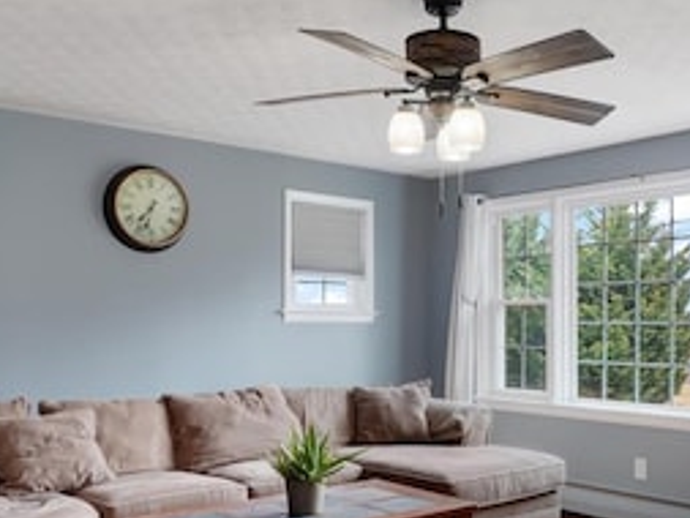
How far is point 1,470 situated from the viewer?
3.91 metres

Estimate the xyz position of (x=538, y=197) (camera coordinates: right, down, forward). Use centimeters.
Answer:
(133, -41, 548)

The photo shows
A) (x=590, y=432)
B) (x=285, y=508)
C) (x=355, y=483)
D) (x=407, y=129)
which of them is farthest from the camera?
(x=590, y=432)

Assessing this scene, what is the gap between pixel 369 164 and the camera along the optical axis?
5.85 meters

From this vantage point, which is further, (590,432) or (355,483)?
(590,432)

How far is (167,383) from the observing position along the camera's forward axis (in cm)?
505

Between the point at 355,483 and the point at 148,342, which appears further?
the point at 148,342

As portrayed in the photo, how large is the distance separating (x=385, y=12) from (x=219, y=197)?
2.46m

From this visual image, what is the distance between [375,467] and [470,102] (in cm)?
234

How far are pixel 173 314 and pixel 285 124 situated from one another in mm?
1326

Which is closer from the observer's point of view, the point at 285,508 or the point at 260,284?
the point at 285,508

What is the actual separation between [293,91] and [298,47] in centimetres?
63

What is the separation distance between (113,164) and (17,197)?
1.77 ft

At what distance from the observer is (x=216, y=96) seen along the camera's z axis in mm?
4282

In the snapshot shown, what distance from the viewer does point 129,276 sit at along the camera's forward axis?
4.94 metres

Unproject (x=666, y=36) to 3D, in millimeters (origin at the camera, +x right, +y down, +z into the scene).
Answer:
(1261, -866, 3114)

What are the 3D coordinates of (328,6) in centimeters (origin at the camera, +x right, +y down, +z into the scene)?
(-4, -89, 304)

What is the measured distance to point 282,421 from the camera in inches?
188

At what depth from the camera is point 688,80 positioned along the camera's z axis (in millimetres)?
3637

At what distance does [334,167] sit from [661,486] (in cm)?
302

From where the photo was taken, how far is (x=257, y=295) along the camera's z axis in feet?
17.7

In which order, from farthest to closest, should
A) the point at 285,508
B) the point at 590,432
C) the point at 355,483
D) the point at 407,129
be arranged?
1. the point at 590,432
2. the point at 355,483
3. the point at 285,508
4. the point at 407,129

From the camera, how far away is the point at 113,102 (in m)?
4.47
